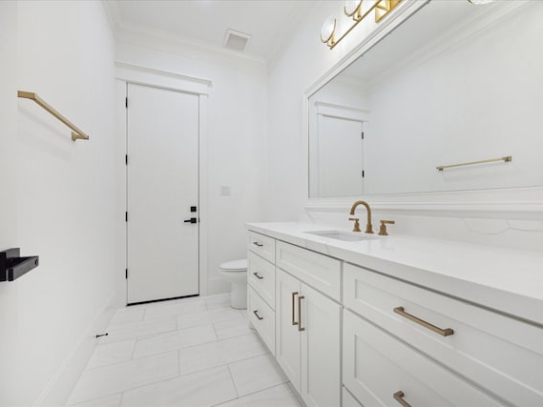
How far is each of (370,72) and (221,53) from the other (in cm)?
190

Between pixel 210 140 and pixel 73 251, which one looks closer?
pixel 73 251

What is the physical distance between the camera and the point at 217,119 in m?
2.73

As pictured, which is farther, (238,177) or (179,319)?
(238,177)

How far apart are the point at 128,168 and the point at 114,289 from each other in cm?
118

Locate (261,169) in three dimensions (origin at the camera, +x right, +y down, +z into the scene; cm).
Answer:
(-13, -42, 294)

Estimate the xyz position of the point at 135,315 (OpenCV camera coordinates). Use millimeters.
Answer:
(-1253, 1029, 2198)

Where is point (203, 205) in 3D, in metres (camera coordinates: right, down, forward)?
(-0.76, 0.02, 2.66)

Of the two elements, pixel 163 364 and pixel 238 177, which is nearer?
pixel 163 364

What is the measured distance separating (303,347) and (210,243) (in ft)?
5.88

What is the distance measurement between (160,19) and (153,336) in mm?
2837

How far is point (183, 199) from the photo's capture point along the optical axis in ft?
8.50

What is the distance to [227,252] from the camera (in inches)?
109

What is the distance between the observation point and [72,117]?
1.37 metres

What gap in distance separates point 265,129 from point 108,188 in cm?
179

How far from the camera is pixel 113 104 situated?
226cm

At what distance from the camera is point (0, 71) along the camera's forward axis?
1.61 ft

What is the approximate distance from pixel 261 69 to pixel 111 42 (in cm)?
154

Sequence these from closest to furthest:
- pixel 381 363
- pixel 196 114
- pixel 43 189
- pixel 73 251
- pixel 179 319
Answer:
pixel 381 363 → pixel 43 189 → pixel 73 251 → pixel 179 319 → pixel 196 114

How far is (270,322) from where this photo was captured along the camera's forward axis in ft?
4.95

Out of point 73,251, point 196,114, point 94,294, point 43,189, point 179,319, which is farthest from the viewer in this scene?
point 196,114

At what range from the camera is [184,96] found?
2.60 meters

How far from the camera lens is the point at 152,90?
97.6 inches
